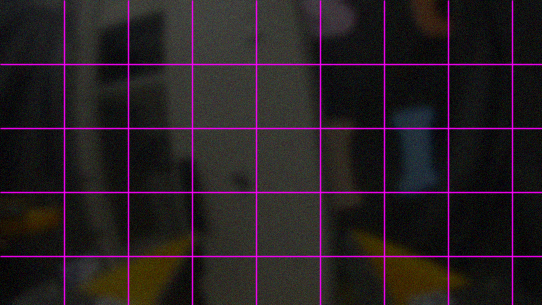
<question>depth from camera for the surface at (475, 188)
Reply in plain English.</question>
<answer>Somewhere near 79.8 cm.</answer>
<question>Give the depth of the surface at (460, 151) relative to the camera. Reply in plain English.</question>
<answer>About 80.5 cm.</answer>
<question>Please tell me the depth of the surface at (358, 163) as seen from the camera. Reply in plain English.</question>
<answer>Maybe 84.0 cm.</answer>
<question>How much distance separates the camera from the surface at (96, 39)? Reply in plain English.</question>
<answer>Looks like 48.8 cm.</answer>
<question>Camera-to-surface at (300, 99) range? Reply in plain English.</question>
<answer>It's 45.9 cm away.</answer>
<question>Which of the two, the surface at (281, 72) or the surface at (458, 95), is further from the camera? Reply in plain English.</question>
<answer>The surface at (458, 95), I'd say.</answer>
